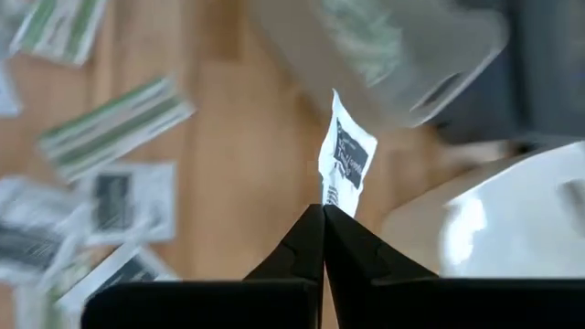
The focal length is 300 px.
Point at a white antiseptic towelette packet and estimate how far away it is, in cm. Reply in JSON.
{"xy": [88, 142], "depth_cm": 18.2}
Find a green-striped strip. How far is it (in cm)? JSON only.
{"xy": [126, 128], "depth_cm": 19.1}
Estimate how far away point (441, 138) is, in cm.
29.7
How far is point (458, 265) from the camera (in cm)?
28.5
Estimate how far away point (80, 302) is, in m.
0.172
